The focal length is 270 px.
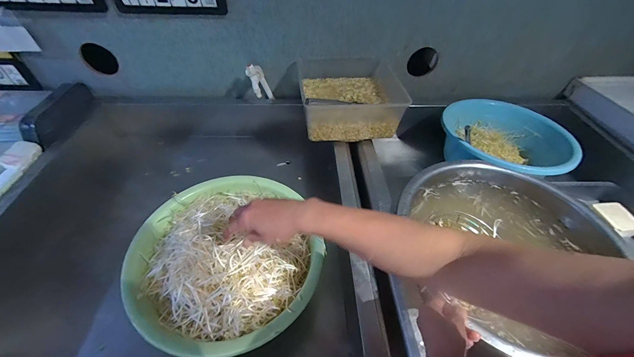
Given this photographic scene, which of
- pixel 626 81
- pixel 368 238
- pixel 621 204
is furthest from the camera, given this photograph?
pixel 626 81

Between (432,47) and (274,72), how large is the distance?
0.558 metres

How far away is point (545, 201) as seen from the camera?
2.306ft

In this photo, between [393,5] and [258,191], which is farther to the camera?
[393,5]

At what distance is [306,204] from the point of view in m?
0.366

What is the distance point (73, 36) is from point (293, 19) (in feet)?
2.110

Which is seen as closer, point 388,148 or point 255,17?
point 255,17

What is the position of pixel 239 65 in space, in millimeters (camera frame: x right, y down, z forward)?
(-261, -380, 908)

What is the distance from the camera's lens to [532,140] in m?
0.924

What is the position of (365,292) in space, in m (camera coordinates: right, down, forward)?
(0.095, 0.223, 0.528)

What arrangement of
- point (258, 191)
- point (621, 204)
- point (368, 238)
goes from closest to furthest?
1. point (368, 238)
2. point (258, 191)
3. point (621, 204)

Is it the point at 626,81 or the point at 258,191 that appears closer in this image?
the point at 258,191

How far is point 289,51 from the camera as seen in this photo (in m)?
0.895

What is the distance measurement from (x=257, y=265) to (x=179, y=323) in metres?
0.162

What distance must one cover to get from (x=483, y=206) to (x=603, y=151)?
1.637ft

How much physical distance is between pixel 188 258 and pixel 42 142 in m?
0.614

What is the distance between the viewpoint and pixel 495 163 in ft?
2.436

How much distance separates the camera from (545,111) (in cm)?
97.3

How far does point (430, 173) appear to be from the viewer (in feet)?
2.390

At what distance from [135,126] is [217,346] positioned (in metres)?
0.915

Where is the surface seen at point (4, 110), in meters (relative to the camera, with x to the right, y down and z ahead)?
(-1.002, -0.217, 0.866)

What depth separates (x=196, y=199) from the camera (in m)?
0.647

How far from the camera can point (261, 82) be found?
929mm
